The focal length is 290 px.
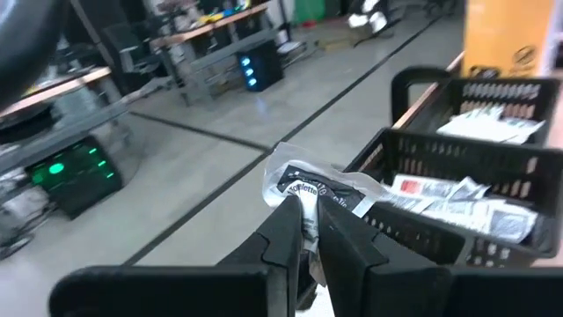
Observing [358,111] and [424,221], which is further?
[358,111]

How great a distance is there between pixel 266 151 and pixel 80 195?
51.49 inches

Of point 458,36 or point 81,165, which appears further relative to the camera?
point 458,36

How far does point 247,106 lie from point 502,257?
290.5 centimetres

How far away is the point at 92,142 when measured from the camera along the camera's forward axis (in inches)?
79.64

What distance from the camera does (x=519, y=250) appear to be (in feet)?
0.571

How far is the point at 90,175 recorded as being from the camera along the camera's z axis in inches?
77.78

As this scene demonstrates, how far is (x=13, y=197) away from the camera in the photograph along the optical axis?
1.902 metres

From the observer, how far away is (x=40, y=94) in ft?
6.320

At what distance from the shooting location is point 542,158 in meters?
0.227

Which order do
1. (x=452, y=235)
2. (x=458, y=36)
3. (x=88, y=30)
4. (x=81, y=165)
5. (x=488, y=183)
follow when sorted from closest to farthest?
1. (x=452, y=235)
2. (x=488, y=183)
3. (x=81, y=165)
4. (x=458, y=36)
5. (x=88, y=30)

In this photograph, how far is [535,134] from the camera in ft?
0.856

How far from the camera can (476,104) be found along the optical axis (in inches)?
14.78

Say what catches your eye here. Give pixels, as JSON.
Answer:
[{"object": "crinkled white packet", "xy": [318, 193]}]

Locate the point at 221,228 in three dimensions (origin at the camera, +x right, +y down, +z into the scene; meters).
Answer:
(-0.329, 0.356, 1.509)

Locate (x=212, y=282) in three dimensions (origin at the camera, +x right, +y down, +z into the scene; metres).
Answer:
(-0.009, 0.015, 0.035)

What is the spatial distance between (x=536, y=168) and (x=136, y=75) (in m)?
4.371

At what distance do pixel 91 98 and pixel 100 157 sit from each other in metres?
0.621
